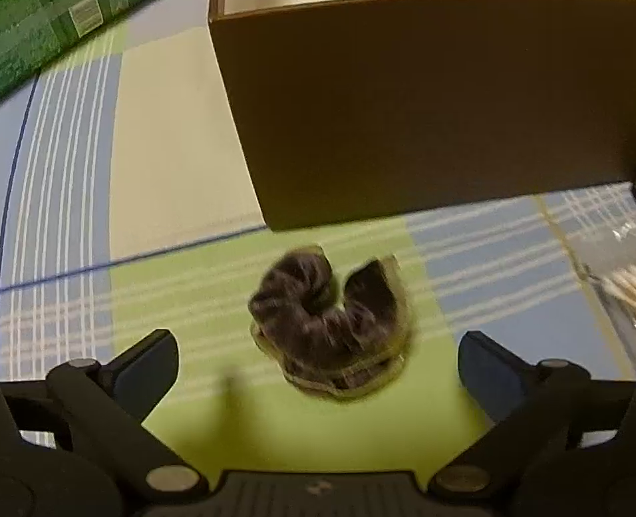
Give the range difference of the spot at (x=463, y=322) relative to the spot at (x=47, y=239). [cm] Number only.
-3.4
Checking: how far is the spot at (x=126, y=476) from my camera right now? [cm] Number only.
6.3
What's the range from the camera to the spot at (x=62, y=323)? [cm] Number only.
21.8
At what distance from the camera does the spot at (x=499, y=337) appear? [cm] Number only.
20.2
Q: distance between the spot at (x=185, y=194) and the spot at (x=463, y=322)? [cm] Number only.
15.0
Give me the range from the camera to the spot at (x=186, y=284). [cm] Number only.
22.4
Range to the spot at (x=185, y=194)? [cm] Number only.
24.8
